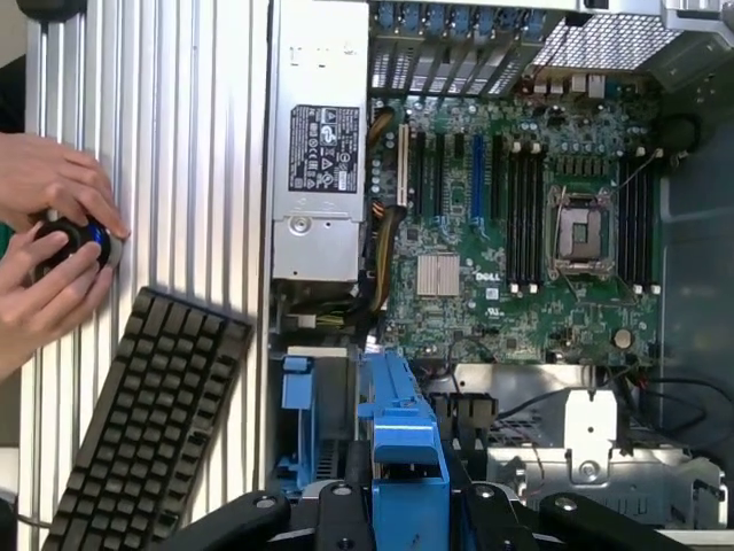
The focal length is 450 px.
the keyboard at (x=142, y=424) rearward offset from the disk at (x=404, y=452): 33.9 centimeters
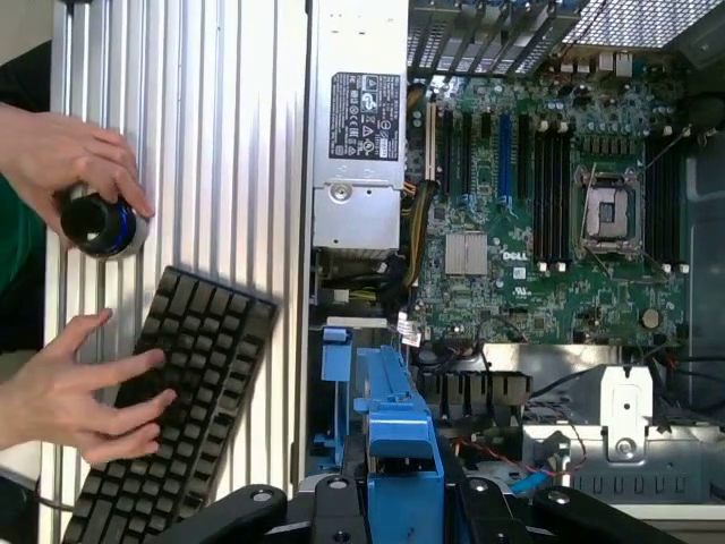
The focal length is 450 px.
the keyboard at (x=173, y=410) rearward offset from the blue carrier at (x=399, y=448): 32.6 centimeters
